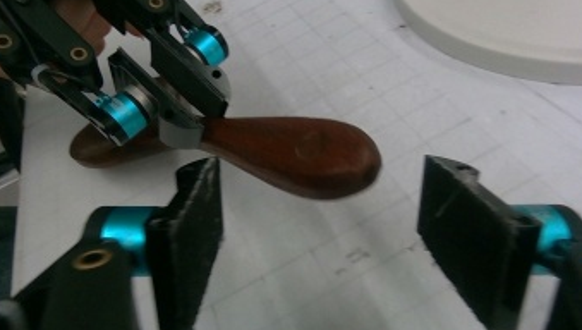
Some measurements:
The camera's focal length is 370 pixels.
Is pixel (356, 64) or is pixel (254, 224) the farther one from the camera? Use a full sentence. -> Ranking pixel (356, 64) and pixel (254, 224) by depth, the farther comes out as pixel (356, 64).
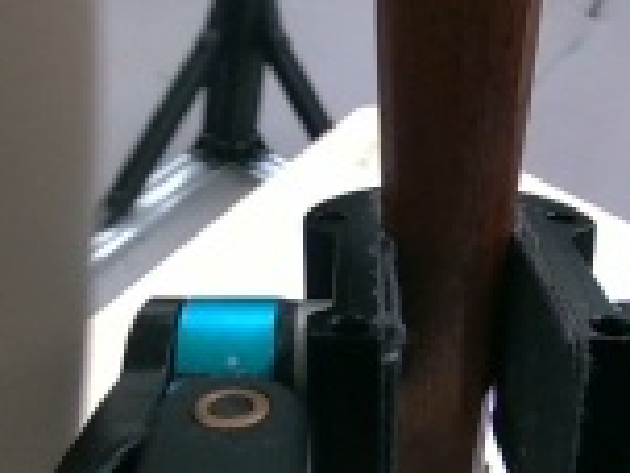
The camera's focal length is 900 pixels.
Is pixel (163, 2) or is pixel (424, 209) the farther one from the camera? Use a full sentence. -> Ranking pixel (163, 2) and pixel (424, 209) by depth, the farther comes out as pixel (163, 2).
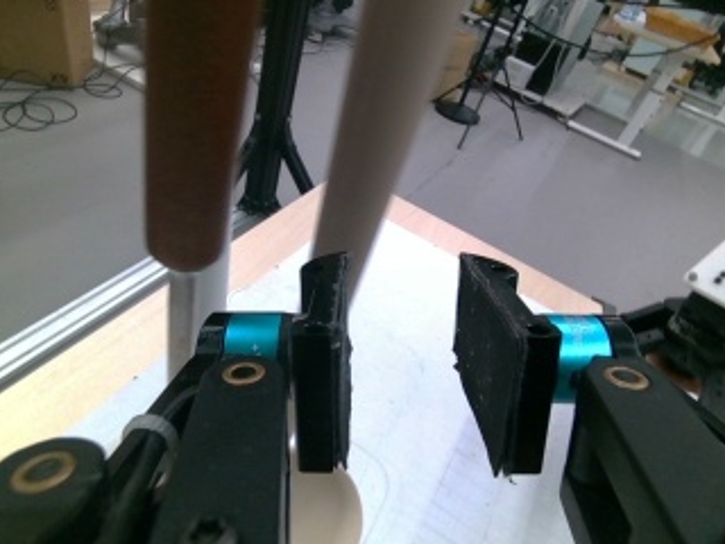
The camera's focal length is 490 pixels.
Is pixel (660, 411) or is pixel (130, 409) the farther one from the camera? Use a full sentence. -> Ranking pixel (660, 411) and pixel (130, 409) by depth, the farther comes out as pixel (130, 409).
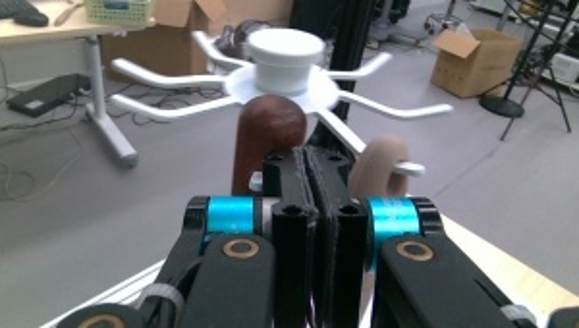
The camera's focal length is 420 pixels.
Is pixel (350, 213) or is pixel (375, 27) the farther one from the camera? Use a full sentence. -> Ranking pixel (350, 213) and pixel (375, 27) by depth, the farther comes out as pixel (375, 27).
